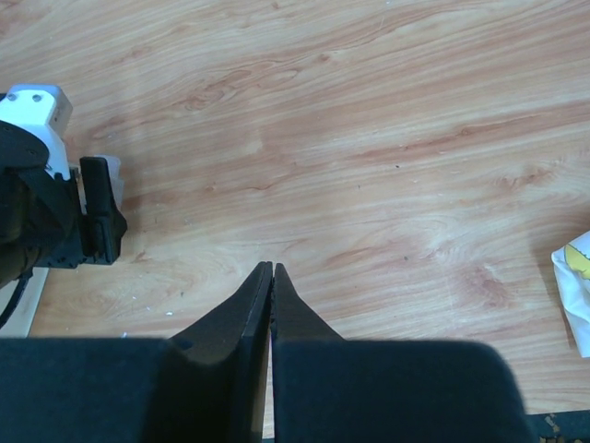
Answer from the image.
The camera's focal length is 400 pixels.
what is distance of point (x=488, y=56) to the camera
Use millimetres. Roughly 376 mm
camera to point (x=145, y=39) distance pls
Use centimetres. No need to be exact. Roughly 46 cm
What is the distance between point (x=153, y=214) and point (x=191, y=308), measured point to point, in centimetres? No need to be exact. Roughly 11 cm
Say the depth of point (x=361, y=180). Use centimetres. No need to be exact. Roughly 39 cm
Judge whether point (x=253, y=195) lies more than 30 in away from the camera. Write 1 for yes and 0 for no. 0
